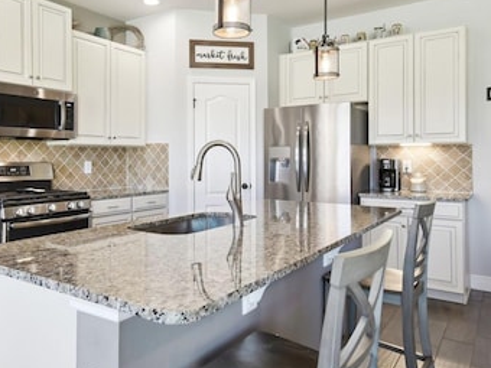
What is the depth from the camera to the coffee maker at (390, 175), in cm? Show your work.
Opposite edges: (389, 157), (389, 192)
Real size across the line of sight ≈ 34.3 cm
Size in the image = 192 − 157 = 35 px
Focal length ≈ 430 px
Depth = focal length × real size / size in the image = 430 × 34.3 / 35 = 421.4 cm
